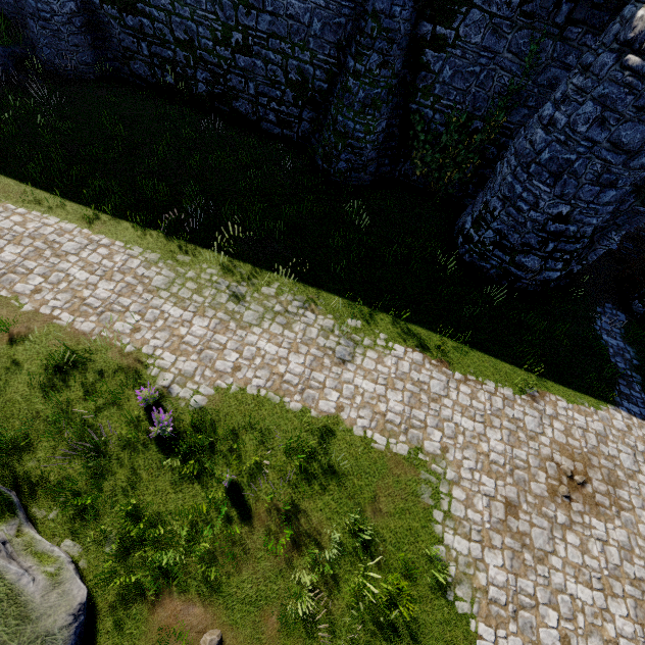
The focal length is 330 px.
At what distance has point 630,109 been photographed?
808cm

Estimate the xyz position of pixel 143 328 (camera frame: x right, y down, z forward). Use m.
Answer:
(-4.61, 0.15, 8.42)

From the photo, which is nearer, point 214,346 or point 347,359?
point 214,346

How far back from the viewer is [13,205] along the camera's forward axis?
9928 mm

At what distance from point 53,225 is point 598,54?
15.7 meters

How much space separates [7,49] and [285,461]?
787 inches

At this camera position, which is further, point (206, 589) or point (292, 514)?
point (292, 514)

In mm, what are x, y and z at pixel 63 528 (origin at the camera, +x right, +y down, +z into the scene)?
(-4669, 3711, 5890)

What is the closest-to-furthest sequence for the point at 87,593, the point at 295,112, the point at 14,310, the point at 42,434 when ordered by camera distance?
the point at 87,593 → the point at 42,434 → the point at 14,310 → the point at 295,112

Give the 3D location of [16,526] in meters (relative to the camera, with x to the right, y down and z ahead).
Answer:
(-5.25, 3.49, 5.60)

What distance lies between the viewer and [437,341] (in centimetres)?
993

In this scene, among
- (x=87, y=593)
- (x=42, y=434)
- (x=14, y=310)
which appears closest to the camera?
(x=87, y=593)

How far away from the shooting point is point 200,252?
10.2 metres

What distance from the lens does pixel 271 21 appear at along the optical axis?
479 inches

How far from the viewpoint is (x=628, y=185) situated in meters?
9.51

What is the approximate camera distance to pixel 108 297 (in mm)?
8713

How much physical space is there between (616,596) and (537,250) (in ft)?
30.9

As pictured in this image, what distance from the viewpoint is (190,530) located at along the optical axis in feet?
20.1

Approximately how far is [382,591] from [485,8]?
1598 cm

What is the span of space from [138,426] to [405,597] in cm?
641

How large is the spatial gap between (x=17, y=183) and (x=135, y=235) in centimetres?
437

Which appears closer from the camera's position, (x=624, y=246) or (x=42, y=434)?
(x=42, y=434)

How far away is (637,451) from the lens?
9.15m
